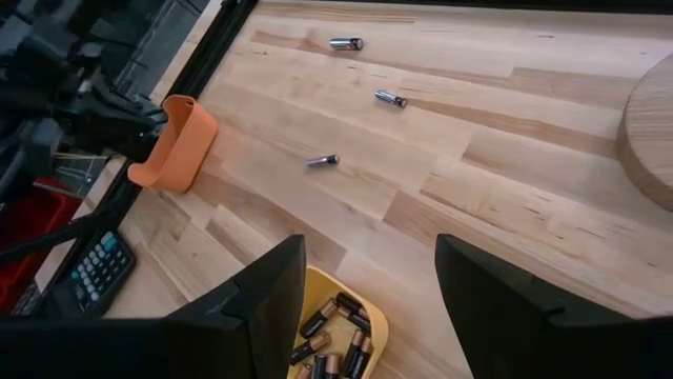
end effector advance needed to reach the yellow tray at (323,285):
0.183m
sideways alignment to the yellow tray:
left by 0.030m
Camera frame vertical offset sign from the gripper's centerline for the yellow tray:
down
